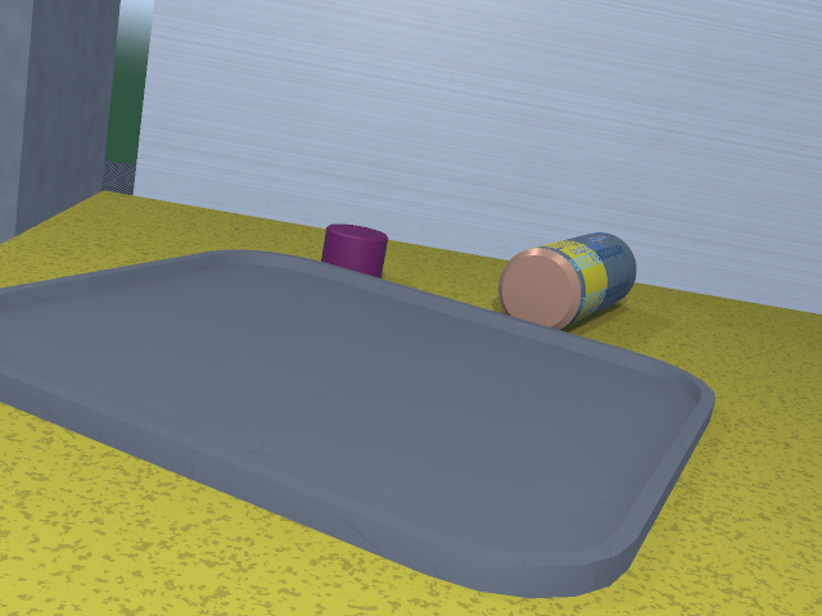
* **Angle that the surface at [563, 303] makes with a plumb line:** 1°
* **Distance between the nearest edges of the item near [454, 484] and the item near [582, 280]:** 1.1 cm
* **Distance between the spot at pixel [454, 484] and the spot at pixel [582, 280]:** 25.6 cm
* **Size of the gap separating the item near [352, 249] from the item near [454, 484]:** 0.7 cm
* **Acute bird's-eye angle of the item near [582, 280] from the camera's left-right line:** 62°
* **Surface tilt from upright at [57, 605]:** 90°
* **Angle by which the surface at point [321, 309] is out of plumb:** 90°
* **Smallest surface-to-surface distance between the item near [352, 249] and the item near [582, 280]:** 8.6 cm
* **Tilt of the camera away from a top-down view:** 75°
